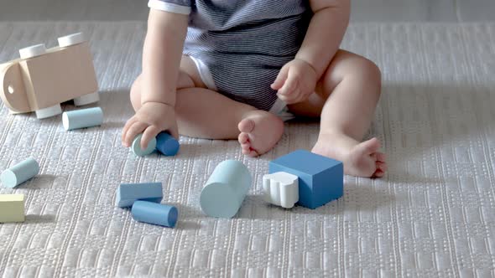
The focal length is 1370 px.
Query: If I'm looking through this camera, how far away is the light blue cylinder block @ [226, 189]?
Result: 180 cm
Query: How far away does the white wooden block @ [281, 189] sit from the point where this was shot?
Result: 181 cm
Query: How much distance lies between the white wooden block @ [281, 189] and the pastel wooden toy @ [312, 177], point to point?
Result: 4 cm
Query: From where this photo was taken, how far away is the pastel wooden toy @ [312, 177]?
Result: 182 cm
